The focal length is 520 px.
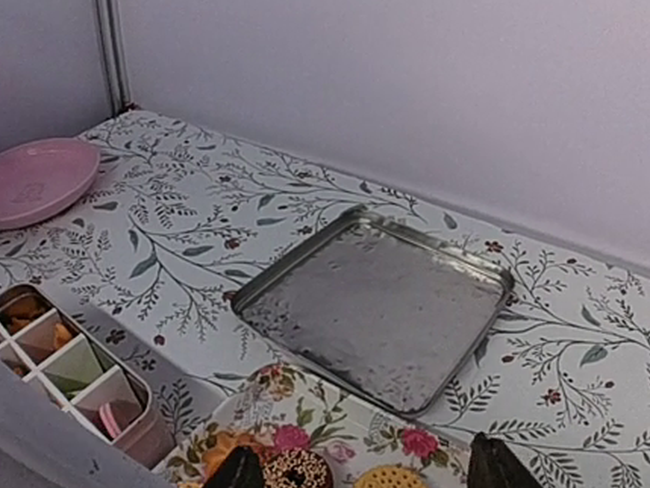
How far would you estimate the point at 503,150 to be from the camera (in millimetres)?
502

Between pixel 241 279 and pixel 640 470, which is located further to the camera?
pixel 241 279

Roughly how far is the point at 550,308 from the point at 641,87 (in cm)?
21.7

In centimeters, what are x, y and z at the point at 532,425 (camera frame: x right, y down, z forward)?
(14.2, 12.9, 32.5)

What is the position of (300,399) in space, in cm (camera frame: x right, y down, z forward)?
(-1.8, 10.9, 35.1)

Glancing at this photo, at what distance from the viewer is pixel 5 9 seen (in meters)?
0.595

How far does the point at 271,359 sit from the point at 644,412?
285mm

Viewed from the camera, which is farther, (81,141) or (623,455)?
(81,141)

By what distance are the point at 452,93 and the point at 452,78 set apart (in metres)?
0.016

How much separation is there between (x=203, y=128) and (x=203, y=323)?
387mm

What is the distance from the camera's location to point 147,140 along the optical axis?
69.0 cm

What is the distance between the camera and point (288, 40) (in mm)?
582

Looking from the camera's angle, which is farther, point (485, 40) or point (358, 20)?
point (358, 20)

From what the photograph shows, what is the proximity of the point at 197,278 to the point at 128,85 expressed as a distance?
503mm

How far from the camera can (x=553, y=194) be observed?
49.3 centimetres

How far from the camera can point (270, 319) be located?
41.3 cm

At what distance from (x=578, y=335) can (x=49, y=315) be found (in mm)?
416

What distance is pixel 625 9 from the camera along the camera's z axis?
362 millimetres

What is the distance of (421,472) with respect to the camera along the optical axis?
301mm

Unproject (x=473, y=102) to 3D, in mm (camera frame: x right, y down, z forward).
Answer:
(150, -142, 493)

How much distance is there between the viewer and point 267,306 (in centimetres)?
42.4

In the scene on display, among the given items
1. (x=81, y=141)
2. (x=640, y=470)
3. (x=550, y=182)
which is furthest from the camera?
(x=81, y=141)

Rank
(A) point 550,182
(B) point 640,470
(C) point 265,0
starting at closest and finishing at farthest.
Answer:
(B) point 640,470
(A) point 550,182
(C) point 265,0
